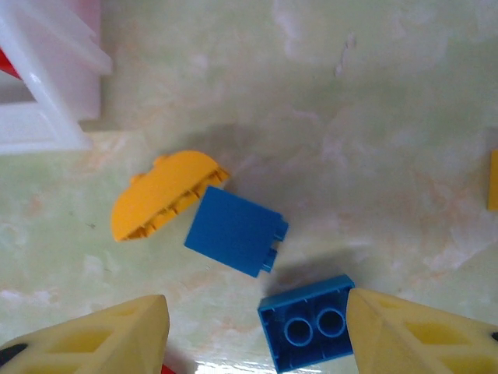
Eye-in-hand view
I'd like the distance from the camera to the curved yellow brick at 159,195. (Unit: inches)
5.8 inches.
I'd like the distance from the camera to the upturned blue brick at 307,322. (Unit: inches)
5.6 inches.
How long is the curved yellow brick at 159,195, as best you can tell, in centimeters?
6.1 centimeters.
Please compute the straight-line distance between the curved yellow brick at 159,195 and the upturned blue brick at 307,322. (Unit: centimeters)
9.3 centimeters.
